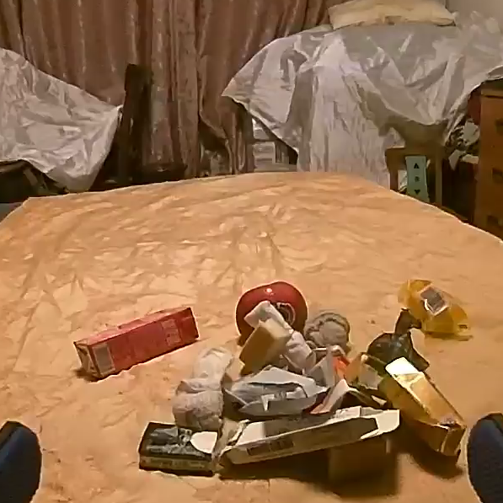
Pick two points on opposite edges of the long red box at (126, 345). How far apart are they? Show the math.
Actual span ~ 13.8 cm
Edges: (81, 362), (195, 321)
Span in the image = sqrt((195 - 81)**2 + (362 - 321)**2) = 121 px
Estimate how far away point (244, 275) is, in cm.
82.8
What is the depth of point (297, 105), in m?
2.27
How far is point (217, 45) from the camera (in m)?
2.60
